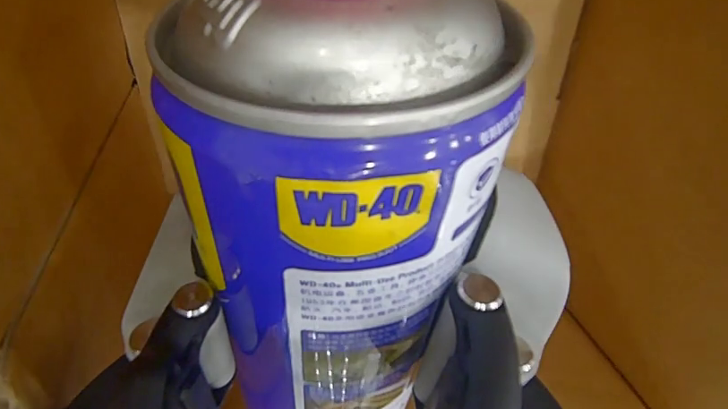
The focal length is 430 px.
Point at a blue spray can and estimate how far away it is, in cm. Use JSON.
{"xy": [334, 166], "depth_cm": 5.8}
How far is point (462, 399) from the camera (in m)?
0.07
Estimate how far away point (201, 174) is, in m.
0.07
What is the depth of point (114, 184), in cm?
14.5
